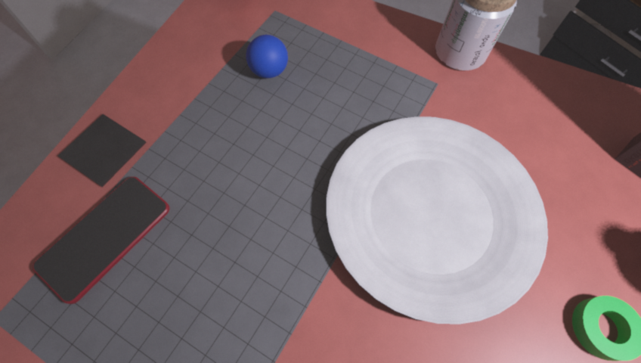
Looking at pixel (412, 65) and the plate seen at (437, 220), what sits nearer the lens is the plate seen at (437, 220).
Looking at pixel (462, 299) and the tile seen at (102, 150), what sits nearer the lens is pixel (462, 299).
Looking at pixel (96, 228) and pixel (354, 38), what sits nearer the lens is pixel (96, 228).
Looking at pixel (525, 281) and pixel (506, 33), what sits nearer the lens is pixel (525, 281).
